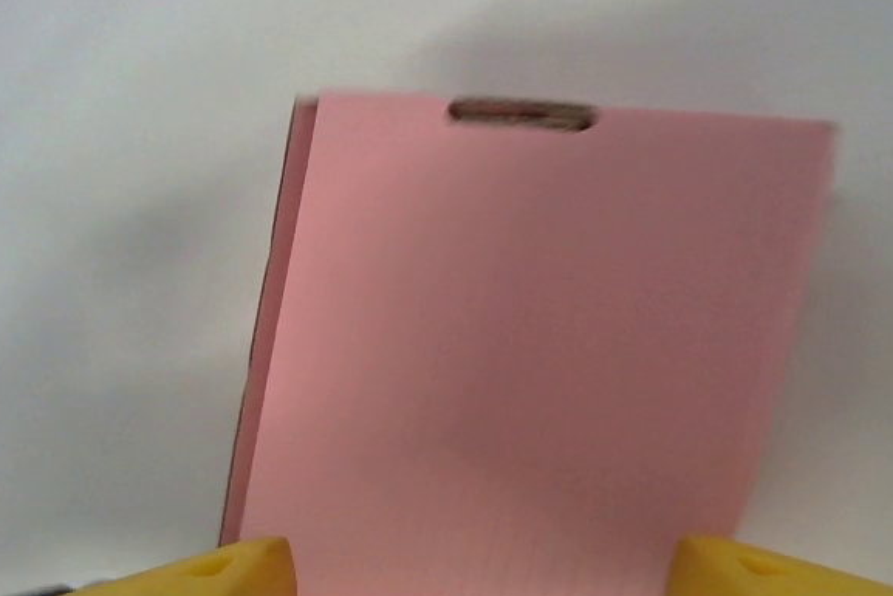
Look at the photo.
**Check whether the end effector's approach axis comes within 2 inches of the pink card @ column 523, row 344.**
Yes.

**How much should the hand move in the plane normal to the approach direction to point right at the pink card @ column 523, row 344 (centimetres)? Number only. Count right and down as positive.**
[0.5, -2.5]

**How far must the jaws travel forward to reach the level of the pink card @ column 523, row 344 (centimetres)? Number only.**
2.5

